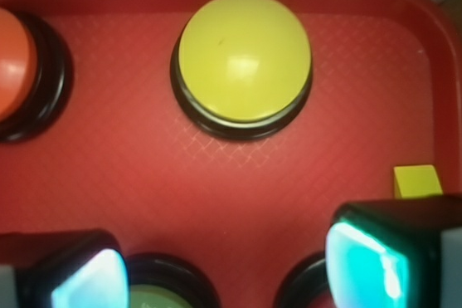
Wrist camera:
| the yellow button near x=245, y=56 grip opening (inches) | 2.8 |
| the red tray near x=123, y=166 distance from the yellow button near x=245, y=56 (inches) | 4.0 |
